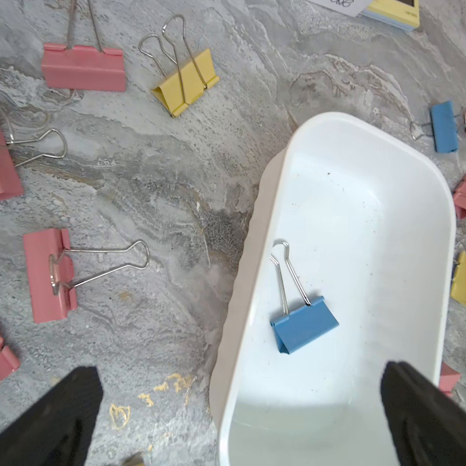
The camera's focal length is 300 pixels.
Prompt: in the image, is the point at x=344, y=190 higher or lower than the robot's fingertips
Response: The point at x=344, y=190 is higher in the image.

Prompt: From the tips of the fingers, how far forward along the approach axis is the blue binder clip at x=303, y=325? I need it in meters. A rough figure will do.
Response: Looks like 0.11 m.

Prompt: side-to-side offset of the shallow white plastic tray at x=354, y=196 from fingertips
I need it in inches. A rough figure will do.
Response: 4 in right.

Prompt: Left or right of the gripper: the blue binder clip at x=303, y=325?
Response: Going by the photo, right.

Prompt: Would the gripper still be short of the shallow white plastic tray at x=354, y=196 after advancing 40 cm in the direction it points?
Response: nope

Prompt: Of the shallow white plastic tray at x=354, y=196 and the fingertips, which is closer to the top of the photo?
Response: The shallow white plastic tray at x=354, y=196 is closer to the top edge than the fingertips.

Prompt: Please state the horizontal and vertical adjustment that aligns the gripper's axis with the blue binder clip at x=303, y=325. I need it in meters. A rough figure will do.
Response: It's 0.05 m right and 0.10 m down in the gripper's frame.

